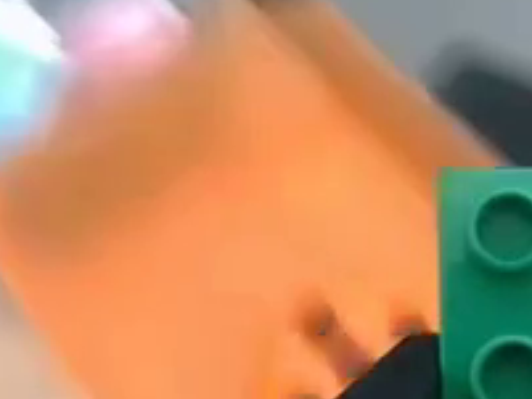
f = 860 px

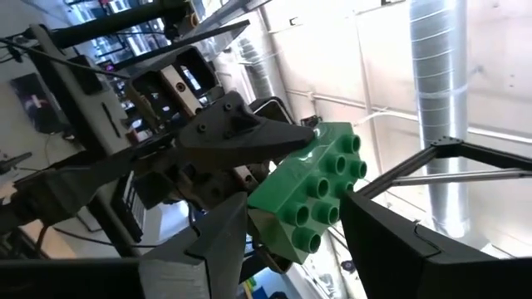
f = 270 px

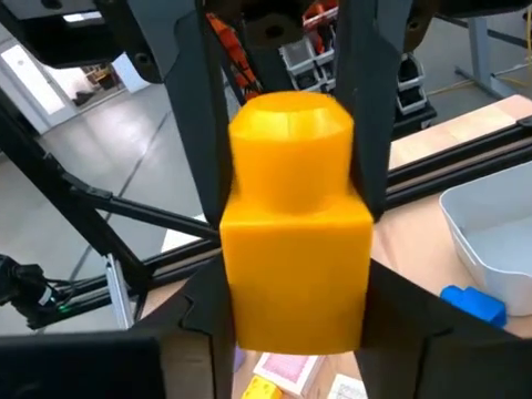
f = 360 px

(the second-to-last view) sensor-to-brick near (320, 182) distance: 4.6 inches
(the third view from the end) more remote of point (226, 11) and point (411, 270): point (226, 11)
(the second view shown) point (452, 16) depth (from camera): 60.5 inches
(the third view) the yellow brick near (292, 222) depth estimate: 3.0 inches
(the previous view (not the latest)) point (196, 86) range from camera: 7.6 inches
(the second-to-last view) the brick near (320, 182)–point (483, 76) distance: 96.6 inches
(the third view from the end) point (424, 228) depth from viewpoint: 16.7 inches
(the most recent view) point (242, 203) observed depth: 3.2 inches
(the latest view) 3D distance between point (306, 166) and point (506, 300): 15.1 inches
